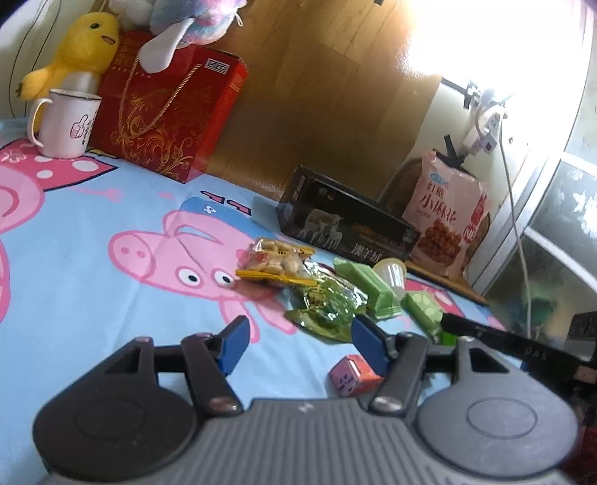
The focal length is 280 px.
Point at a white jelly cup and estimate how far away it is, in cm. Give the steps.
Position in the image: (389, 274)
Opposite edges: (382, 259), (405, 286)
Span in pixels = √((405 - 382)² + (286 - 259)²) = 35 px
True span ≈ 4.4 cm
Depth = focal length × true span / span in pixels = 280 × 4.4 / 35 = 35.2 cm
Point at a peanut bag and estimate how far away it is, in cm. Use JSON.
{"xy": [278, 261], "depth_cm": 23.9}
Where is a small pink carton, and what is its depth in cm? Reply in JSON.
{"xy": [352, 377], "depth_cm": 16.7}
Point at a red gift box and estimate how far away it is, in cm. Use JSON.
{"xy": [168, 108], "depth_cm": 31.3}
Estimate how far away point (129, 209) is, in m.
0.230
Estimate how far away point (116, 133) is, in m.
0.315
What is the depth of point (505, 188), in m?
0.647
